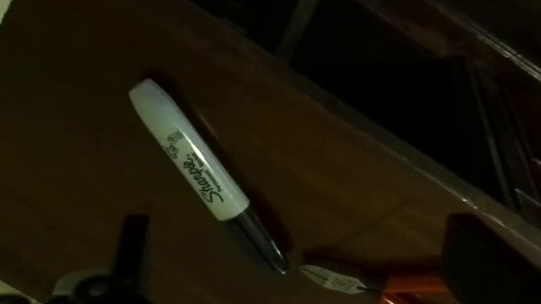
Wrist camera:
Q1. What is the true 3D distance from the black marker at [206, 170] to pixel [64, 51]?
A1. 9.5 cm

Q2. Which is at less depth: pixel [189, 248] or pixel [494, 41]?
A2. Pixel [189, 248]

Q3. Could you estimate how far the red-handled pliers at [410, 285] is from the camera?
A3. 30.5 cm

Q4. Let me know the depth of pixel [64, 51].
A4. 26.8 cm

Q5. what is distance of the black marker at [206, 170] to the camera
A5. 27.6 cm

